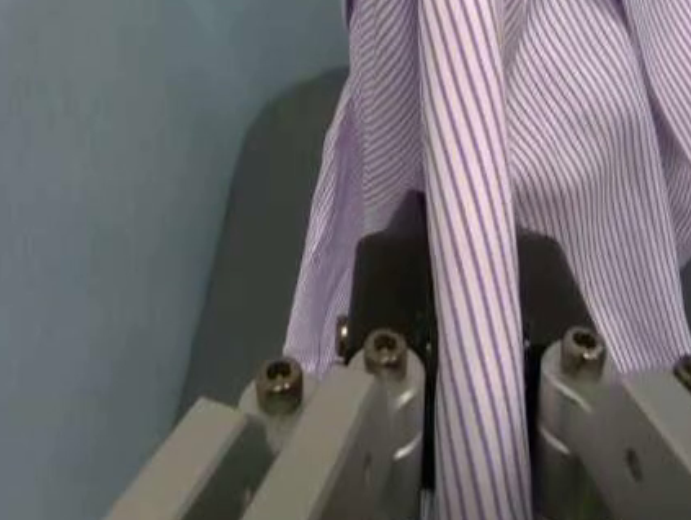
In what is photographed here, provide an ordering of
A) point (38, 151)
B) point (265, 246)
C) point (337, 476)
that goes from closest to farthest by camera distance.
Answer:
point (337, 476) → point (38, 151) → point (265, 246)

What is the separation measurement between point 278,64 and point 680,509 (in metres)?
0.783

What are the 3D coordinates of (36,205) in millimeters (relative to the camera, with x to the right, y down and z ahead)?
(-276, -37, 501)

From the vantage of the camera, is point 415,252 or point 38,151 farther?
point 38,151

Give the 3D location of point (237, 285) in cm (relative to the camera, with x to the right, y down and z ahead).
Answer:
(-14.1, 2.5, 72.1)

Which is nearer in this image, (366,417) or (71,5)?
(366,417)

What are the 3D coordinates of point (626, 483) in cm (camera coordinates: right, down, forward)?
(4.3, 2.6, 7.8)

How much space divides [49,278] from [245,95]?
1.263 ft

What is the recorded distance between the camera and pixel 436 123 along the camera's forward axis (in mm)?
108

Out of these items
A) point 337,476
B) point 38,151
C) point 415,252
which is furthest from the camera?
point 38,151

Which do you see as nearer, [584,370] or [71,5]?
[584,370]

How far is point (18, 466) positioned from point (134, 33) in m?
0.361

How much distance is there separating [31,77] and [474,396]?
53.3cm

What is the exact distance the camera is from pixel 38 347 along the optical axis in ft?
1.613

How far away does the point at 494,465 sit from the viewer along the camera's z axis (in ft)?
0.318

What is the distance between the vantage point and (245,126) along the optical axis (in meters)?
0.828

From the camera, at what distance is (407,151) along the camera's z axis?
0.495ft

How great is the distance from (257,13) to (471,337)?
0.718 m

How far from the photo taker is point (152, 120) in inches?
25.50

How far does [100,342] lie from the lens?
55.4cm

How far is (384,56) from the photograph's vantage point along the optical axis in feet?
0.482

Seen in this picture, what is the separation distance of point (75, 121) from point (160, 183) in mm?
123

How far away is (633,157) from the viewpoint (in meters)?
0.161
